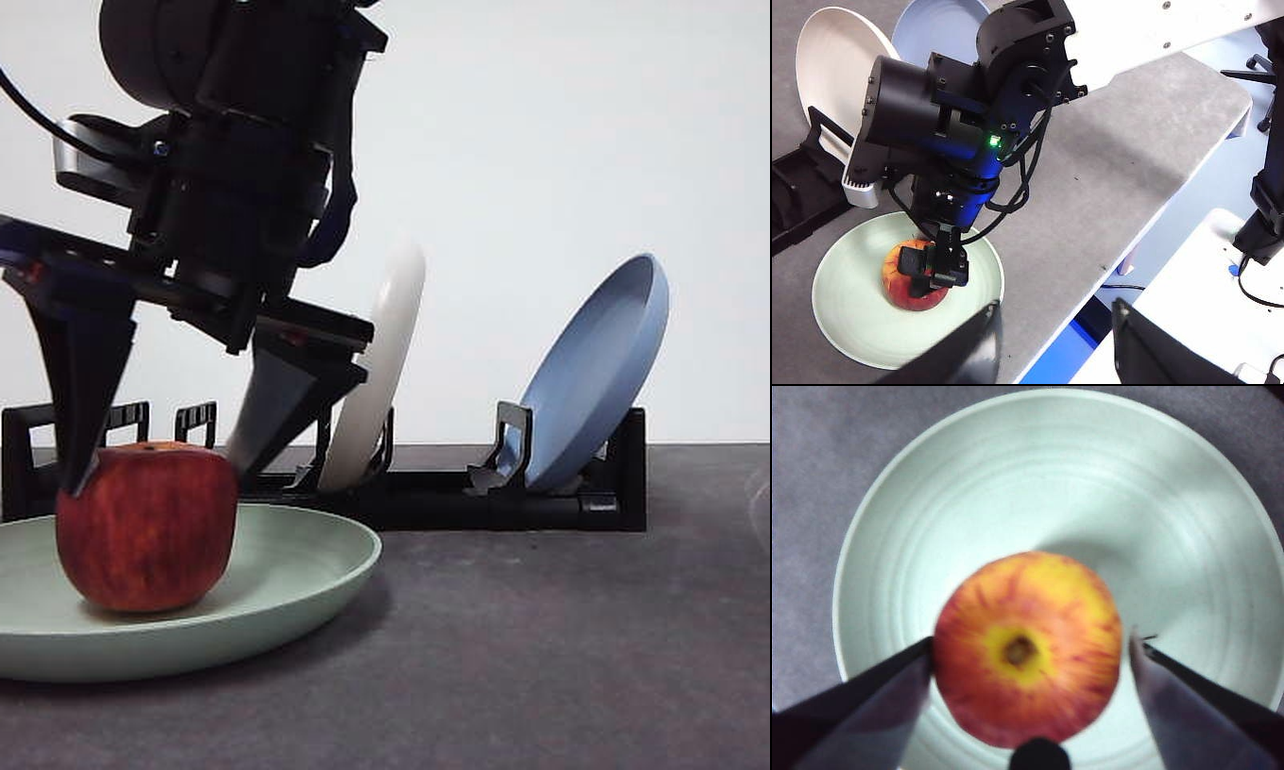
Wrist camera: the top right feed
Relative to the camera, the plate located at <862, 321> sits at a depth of 46.4 cm.
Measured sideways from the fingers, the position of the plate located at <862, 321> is 21.1 cm to the left.
